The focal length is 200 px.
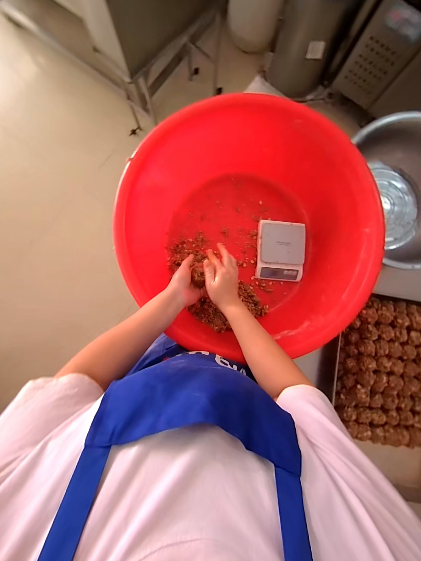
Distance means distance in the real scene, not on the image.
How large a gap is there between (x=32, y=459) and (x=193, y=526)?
15.3 centimetres

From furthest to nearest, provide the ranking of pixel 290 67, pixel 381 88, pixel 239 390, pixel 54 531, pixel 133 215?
pixel 290 67 → pixel 381 88 → pixel 133 215 → pixel 239 390 → pixel 54 531

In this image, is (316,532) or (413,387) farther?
(413,387)

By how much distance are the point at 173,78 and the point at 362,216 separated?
6.155 ft

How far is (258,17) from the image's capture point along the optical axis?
1.55 metres

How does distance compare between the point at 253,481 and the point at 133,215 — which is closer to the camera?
the point at 253,481

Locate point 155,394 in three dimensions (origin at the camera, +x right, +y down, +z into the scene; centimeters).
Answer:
(-6.3, 13.1, 23.3)

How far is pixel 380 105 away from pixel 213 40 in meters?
1.31

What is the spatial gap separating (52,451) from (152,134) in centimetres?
59.0

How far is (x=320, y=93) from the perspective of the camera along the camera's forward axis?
1674 mm

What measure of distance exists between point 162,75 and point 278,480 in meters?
2.20

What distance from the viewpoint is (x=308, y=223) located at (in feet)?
2.14

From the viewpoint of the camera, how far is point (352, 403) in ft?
1.96

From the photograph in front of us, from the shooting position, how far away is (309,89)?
64.42 inches

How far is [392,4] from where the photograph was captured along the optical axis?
110.2cm

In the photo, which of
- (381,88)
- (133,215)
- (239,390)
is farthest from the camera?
(381,88)

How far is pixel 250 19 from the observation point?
156.1 centimetres

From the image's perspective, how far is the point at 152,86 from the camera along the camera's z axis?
4.969 feet

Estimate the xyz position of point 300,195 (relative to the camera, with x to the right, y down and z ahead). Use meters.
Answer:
(0.285, -0.268, 0.641)

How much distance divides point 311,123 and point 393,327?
2.047 ft

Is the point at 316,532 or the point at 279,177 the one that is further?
the point at 279,177

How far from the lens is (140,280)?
1.575 feet

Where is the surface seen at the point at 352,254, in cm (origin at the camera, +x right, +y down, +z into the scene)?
(37.4, -6.9, 53.4)
